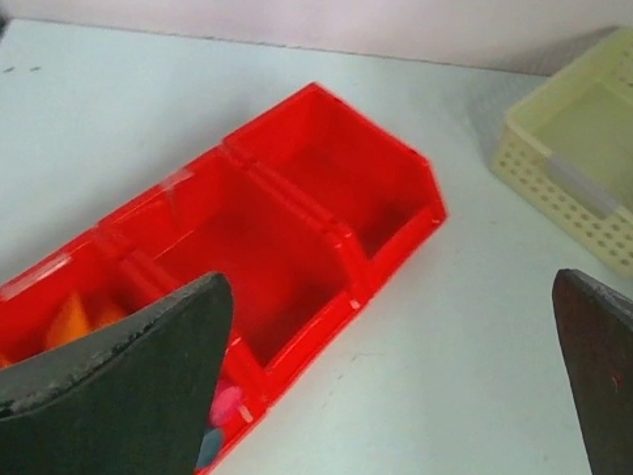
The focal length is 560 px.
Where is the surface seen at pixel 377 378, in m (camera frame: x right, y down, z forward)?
(0.052, 0.117, 0.469)

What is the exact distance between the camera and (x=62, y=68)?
637 millimetres

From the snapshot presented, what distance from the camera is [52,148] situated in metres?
0.576

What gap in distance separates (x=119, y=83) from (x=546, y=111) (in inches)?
18.90

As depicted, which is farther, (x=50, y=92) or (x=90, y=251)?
(x=50, y=92)

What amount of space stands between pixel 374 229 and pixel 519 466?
0.798 ft

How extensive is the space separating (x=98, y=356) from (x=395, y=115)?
58.9 cm

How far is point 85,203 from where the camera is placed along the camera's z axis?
544mm

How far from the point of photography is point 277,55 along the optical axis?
68.5 centimetres

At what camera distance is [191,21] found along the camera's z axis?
684 millimetres

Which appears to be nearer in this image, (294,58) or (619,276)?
(619,276)

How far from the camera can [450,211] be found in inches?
22.58

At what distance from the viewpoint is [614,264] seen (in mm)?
545

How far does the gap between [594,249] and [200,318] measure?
20.71 inches

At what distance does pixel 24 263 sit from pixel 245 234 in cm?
18.0

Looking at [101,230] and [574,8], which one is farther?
[574,8]

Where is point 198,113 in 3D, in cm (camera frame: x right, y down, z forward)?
(-12.4, -13.3, 61.9)

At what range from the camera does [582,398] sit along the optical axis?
12.1 centimetres

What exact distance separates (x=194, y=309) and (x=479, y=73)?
2.191ft

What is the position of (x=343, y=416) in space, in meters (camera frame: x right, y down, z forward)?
(0.023, 0.141, 0.450)

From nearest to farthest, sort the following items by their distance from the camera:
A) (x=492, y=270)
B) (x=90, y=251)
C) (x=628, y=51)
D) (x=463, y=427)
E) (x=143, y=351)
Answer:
(x=143, y=351)
(x=90, y=251)
(x=463, y=427)
(x=492, y=270)
(x=628, y=51)

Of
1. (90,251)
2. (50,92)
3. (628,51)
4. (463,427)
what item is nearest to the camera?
(90,251)

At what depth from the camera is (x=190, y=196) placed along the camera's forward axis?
49.0cm
